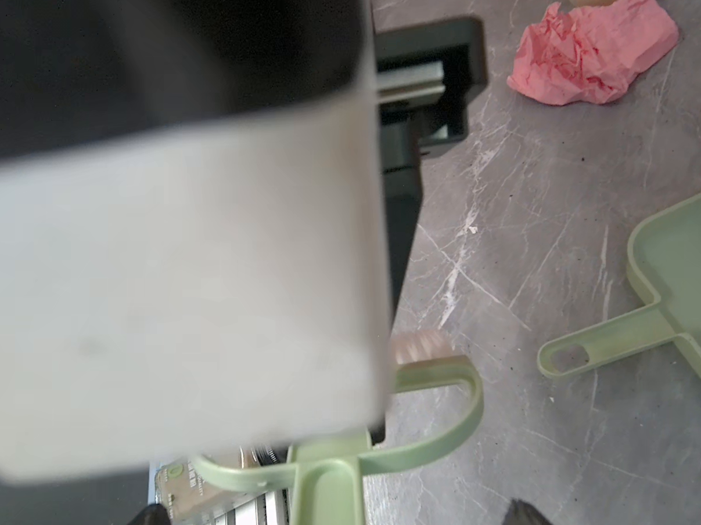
Locate the paper scraps with one point. (Use "unknown" if it's out of view.)
x=588, y=53

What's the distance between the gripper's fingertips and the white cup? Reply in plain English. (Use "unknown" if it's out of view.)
unknown

